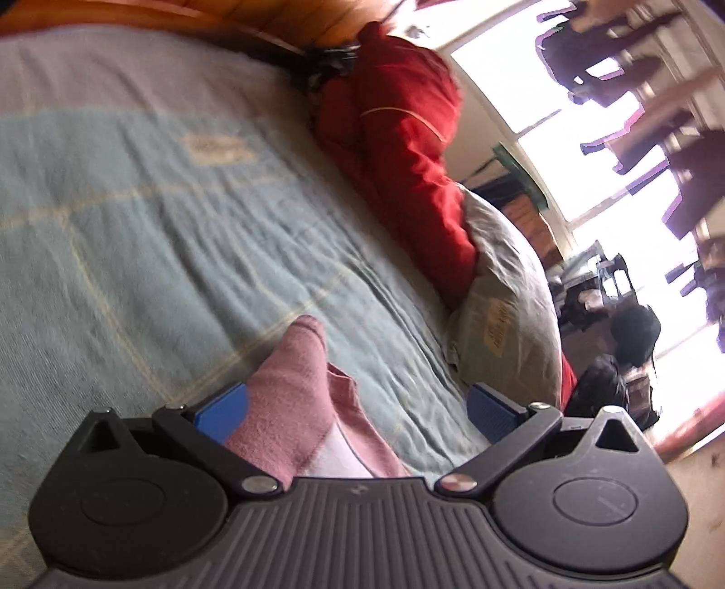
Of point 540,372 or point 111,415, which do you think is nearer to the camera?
point 111,415

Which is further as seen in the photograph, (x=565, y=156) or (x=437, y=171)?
(x=565, y=156)

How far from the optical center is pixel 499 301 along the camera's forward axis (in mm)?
660

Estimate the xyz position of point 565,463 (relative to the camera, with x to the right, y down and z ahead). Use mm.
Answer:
(48, 37, 61)

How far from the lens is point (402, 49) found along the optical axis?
0.611 m

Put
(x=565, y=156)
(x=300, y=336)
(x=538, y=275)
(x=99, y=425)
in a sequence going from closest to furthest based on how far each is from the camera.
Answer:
(x=99, y=425) < (x=300, y=336) < (x=538, y=275) < (x=565, y=156)

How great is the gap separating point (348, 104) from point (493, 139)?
1786 mm

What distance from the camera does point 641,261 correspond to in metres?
2.014

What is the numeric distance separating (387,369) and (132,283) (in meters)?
0.299

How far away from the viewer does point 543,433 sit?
0.078 metres

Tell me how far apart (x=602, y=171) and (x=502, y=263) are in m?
2.037

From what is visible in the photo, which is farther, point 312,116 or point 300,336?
point 312,116

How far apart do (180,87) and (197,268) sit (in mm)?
308

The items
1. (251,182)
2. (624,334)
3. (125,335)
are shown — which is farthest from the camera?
(624,334)

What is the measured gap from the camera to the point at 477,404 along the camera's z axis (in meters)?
0.127

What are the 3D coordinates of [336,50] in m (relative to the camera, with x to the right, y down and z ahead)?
(-0.066, -0.732, 0.766)

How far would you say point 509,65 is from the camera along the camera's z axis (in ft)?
5.666

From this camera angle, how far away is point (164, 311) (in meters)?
0.209

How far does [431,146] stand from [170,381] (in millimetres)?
726

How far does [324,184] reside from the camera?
548 mm

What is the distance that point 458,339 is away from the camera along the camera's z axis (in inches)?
24.28

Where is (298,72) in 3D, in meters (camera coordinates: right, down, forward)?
(-0.173, -0.658, 0.778)

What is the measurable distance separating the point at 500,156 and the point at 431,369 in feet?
5.424
